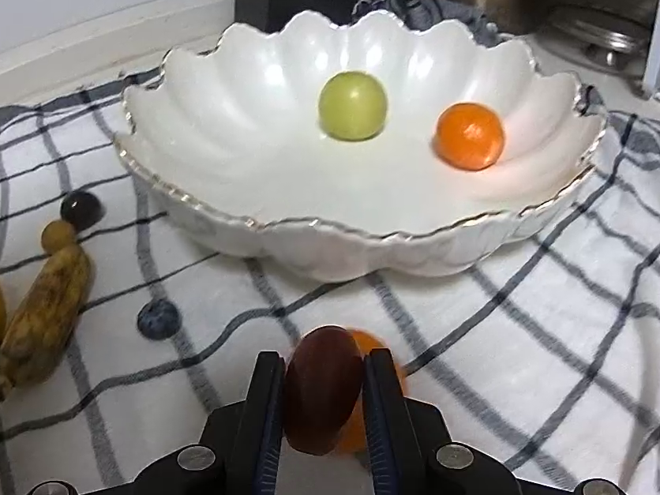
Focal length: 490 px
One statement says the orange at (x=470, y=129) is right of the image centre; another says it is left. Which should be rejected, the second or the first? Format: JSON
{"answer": "the second"}
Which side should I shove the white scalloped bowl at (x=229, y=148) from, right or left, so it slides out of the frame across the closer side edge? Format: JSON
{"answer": "right"}
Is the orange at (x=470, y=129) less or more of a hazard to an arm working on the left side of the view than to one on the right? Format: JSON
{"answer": "less"}
